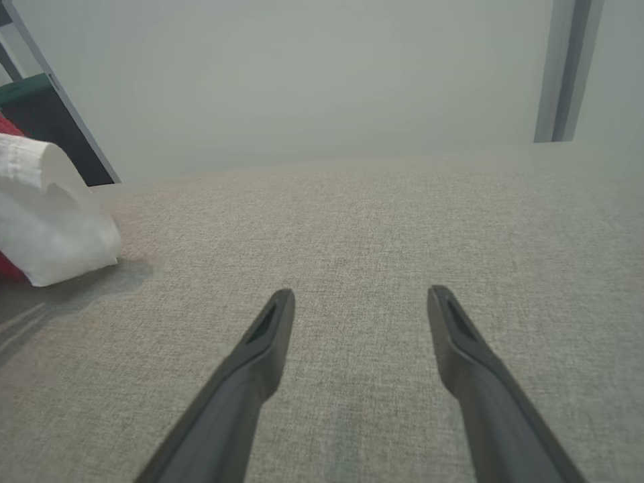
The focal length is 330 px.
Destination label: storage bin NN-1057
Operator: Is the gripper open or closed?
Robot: It is open.
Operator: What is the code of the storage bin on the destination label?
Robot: NN-1057
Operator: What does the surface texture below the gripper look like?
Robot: Fine, speckled, like woven fabric.
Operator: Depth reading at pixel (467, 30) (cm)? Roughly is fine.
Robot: Around 52cm.
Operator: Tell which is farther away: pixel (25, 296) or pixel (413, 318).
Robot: Pixel (25, 296).
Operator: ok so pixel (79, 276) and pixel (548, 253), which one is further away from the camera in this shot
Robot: Pixel (79, 276).
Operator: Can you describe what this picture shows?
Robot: Two dark gripper fingers reach over a mostly bare greyish-beige surface, with something white and red at the left edge and a pale wall or panel behind.
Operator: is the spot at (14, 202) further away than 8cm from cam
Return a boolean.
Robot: True
